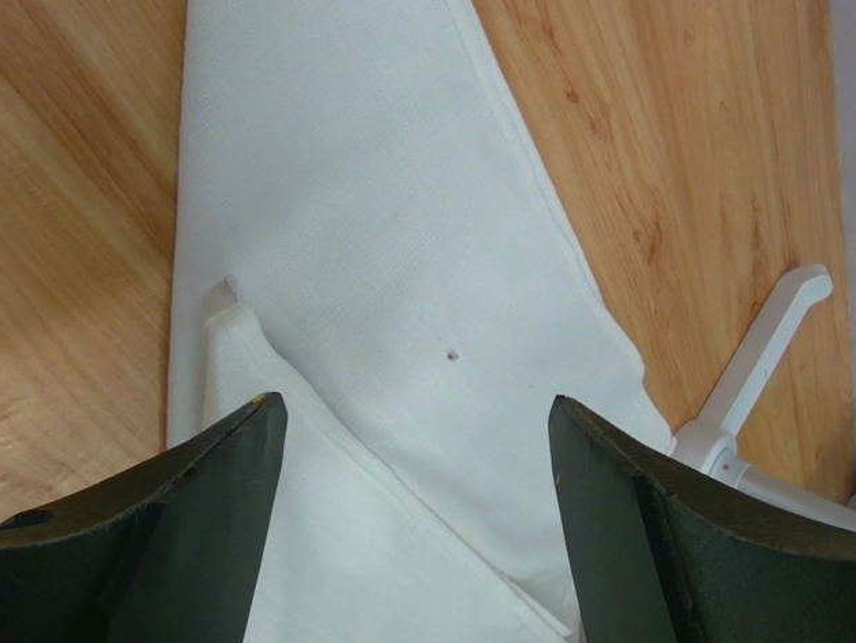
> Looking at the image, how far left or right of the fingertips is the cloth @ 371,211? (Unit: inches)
0.7 left
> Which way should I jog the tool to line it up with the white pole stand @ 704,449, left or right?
right
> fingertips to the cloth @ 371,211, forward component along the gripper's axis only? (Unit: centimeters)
10.1
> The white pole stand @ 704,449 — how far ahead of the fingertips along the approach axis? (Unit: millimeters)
120
